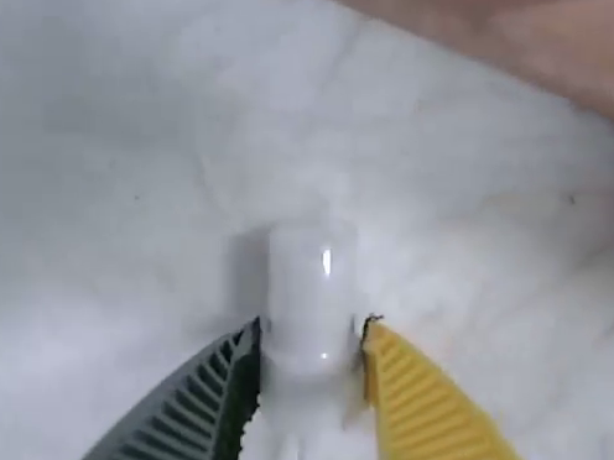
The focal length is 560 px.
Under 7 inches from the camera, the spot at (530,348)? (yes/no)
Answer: yes
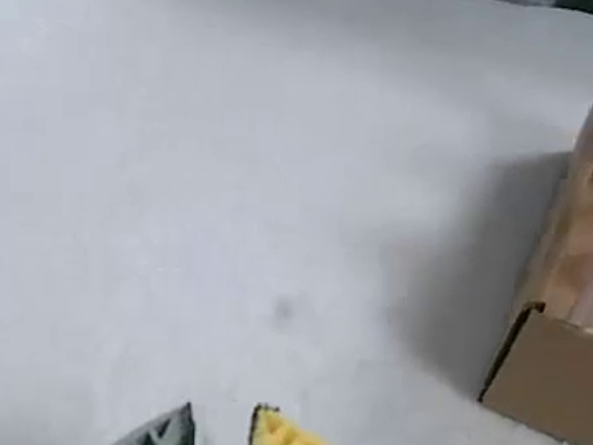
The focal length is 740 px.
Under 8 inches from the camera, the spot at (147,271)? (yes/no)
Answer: no
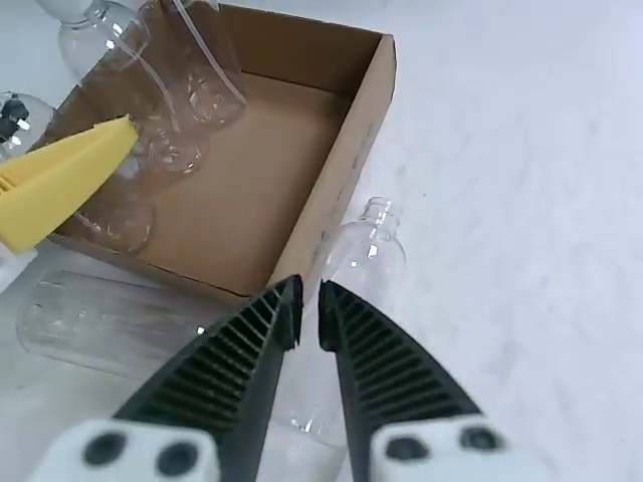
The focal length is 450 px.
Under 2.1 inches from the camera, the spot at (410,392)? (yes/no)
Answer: no
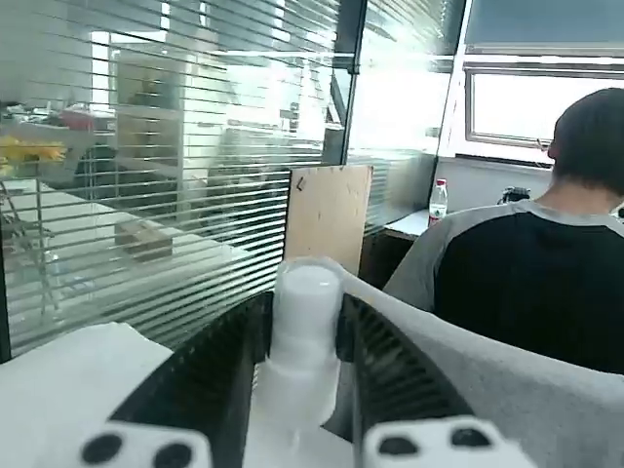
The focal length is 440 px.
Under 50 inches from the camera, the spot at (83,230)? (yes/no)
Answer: yes
